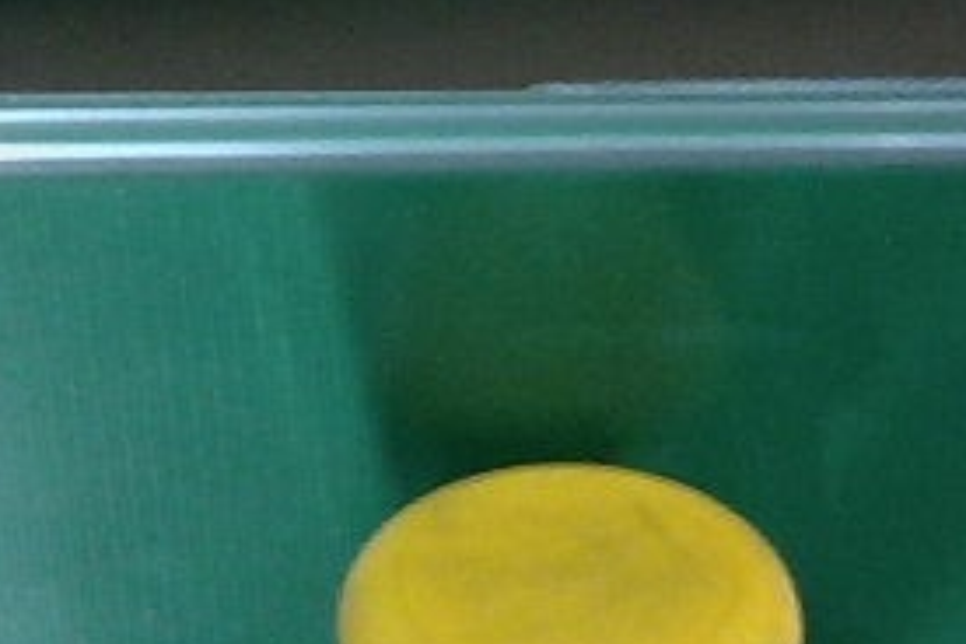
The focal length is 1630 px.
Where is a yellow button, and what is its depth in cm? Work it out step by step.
Location: (565, 628)
Endpoints: (341, 630), (803, 630)
Apparent size = 803 - 341 = 462 px
True size ≈ 4.0 cm
Depth = focal length × true size / apparent size = 1630 × 4.0 / 462 = 14.1 cm
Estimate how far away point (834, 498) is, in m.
0.16
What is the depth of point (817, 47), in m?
0.21
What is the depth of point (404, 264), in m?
0.15
